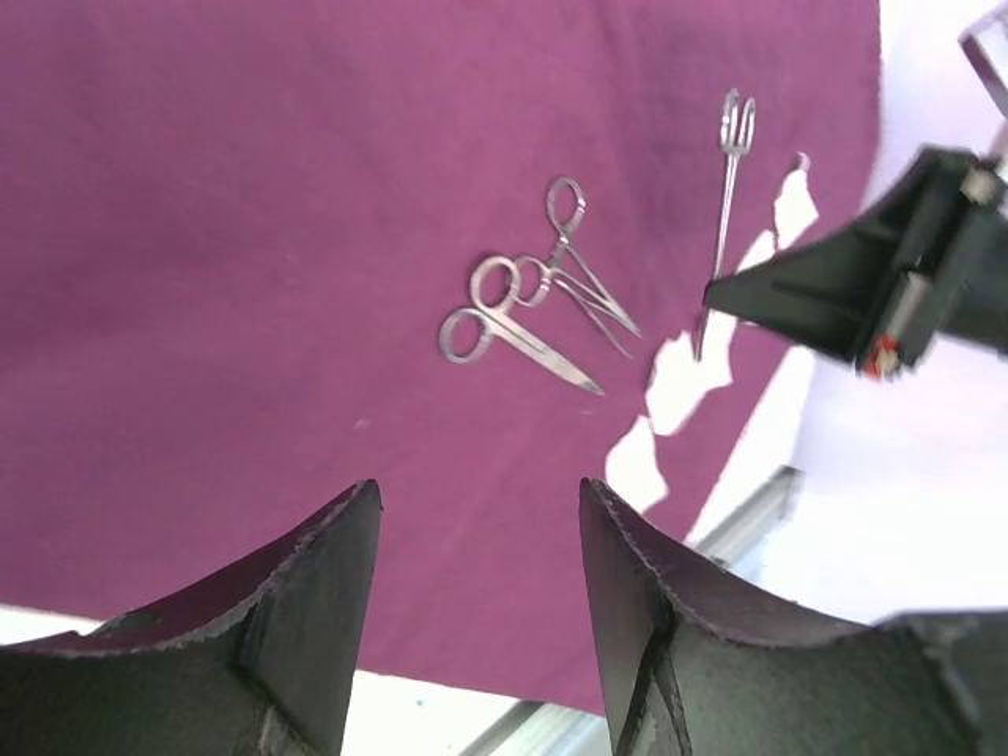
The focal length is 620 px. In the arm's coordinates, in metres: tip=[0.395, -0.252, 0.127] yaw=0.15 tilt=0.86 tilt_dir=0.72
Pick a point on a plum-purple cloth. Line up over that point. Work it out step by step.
Plum-purple cloth: pixel (257, 192)
Where the gripper would land: (273, 359)
Offset right in the picture ≈ 0.004 m
Offset up in the picture ≈ 0.057 m
Picture right, in the arm's axes = (cos(yaw), sin(yaw)) = (cos(0.15), sin(0.15)) = (0.989, 0.149)
Picture up, in the arm's axes = (-sin(yaw), cos(yaw)) = (-0.149, 0.989)
Move = offset right × picture right + offset up × picture up = 0.004 × (0.989, 0.149) + 0.057 × (-0.149, 0.989) = (-0.005, 0.057) m
Target = tip + move = (0.395, -0.252) + (-0.005, 0.057) = (0.390, -0.195) m
Distance to move = √((-0.005)² + 0.057²) = 0.057 m
Lined up to begin with (within 0.02 m)? 0.057 ≥ 0.02, so no
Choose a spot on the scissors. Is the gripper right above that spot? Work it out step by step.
Scissors: pixel (495, 323)
Where the gripper would land: (273, 359)
Offset right in the picture ≈ 0.108 m
Offset up in the picture ≈ -0.012 m (measured parallel to the ground, though from here the point appears above the landing spot)
Picture right, in the arm's axes = (cos(yaw), sin(yaw)) = (cos(0.15), sin(0.15)) = (0.989, 0.149)
Picture up, in the arm's axes = (-sin(yaw), cos(yaw)) = (-0.149, 0.989)
Move = offset right × picture right + offset up × picture up = 0.108 × (0.989, 0.149) + (-0.012) × (-0.149, 0.989) = (0.109, 0.004) m
Target = tip + move = (0.395, -0.252) + (0.109, 0.004) = (0.504, -0.248) m
Distance to move = √(0.109² + 0.004²) = 0.109 m
Lined up (within 0.02 m)? 0.109 ≥ 0.02, so no
